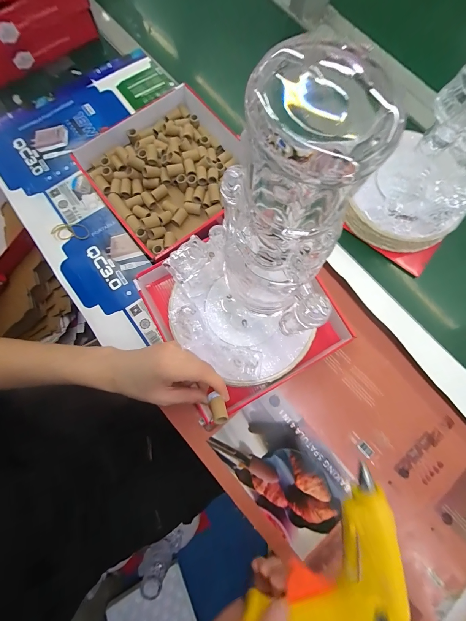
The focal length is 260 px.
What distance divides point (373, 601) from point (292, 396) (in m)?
0.21

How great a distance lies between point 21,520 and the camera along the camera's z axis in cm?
34.7

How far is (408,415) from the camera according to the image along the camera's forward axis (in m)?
0.38

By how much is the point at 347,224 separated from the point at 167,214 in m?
0.30

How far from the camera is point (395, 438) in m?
0.38

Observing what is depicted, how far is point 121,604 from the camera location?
86.9 centimetres

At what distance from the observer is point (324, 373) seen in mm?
401

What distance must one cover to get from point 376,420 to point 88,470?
0.44 metres

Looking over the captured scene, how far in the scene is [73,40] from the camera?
1.683ft

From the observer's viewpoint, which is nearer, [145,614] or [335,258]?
[335,258]

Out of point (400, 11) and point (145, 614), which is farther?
point (145, 614)

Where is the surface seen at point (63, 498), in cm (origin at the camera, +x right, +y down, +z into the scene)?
(-24.1, 26.7, 37.6)

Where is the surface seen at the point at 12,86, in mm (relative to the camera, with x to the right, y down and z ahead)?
(-419, -426, 503)

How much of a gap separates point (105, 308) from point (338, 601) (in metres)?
0.43

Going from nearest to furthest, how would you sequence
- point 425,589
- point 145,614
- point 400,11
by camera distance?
point 425,589, point 400,11, point 145,614

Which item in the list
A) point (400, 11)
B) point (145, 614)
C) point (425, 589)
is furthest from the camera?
point (145, 614)

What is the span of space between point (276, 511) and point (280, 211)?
1.311 ft

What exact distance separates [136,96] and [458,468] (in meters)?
0.81

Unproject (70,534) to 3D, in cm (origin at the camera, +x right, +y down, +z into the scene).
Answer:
(-21.8, 30.1, 35.5)

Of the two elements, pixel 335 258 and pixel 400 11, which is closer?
pixel 335 258

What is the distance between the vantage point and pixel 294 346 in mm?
357

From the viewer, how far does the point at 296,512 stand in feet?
1.17

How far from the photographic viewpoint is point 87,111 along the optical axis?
49.6 centimetres
